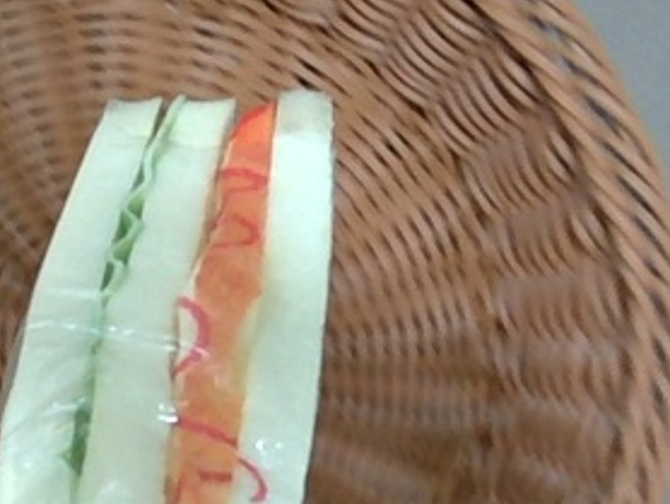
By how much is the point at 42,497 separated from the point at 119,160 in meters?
0.071

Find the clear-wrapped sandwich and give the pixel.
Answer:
[167,456]

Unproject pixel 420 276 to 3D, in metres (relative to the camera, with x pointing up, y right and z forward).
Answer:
(-0.008, 0.024, 0.281)

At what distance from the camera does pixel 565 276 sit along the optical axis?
263 millimetres

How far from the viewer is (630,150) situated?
0.238 m

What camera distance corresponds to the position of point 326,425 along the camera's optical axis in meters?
0.287

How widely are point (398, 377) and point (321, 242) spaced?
0.125 m

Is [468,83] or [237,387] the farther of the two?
[468,83]

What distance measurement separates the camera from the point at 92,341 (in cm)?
14.8

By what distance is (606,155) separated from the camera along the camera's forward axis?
23.9cm

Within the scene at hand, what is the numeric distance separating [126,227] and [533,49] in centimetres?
11.4

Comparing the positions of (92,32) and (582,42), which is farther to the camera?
(92,32)

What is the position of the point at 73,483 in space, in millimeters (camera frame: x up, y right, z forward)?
(-34, -38, 131)

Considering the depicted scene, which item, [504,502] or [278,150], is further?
[504,502]

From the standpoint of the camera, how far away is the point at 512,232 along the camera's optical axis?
27.7 cm

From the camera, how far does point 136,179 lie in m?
0.174

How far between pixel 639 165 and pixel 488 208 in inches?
2.05

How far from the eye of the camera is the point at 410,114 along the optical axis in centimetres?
27.8
